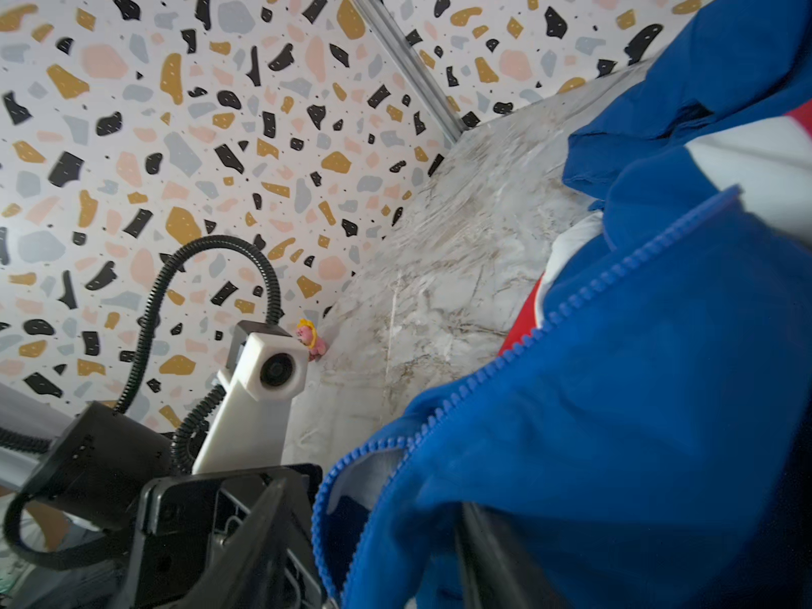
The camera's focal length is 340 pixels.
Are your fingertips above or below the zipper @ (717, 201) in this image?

below

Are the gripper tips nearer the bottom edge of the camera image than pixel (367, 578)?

no

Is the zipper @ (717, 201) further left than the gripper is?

no

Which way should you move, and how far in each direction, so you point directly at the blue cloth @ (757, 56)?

right: 25.6 cm; up: 12.1 cm

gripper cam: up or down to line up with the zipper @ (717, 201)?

up

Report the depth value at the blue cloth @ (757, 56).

about 22.5 cm

